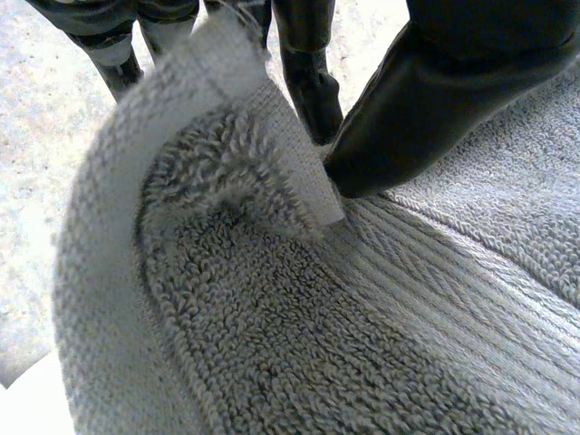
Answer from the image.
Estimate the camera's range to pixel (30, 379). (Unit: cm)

Looks like 44.5 centimetres.

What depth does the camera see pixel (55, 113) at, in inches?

The depth is 18.6 inches.

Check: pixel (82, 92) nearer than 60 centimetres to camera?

yes

